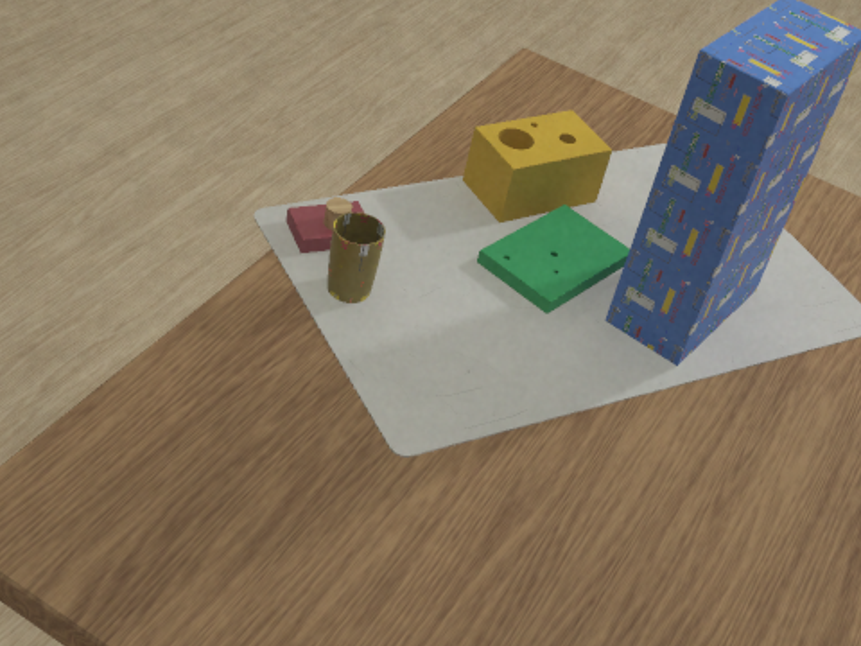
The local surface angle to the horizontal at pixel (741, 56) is 0 degrees.
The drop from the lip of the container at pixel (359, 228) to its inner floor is 0.057 metres.
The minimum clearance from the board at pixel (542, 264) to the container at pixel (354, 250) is 0.097 metres.
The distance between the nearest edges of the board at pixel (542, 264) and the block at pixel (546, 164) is 0.007 metres.
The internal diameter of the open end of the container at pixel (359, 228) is 0.037 metres.
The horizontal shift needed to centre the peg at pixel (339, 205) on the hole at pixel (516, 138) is 0.170 metres.
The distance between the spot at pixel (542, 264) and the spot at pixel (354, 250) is 0.173 metres.
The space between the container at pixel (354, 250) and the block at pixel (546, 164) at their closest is 0.145 metres.
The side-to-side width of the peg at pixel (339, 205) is 0.021 metres.
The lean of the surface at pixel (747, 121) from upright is 0 degrees.
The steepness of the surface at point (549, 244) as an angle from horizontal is 1 degree.
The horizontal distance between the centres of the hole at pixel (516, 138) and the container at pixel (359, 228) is 0.200 metres.
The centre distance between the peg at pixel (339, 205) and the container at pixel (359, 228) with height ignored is 0.063 metres.
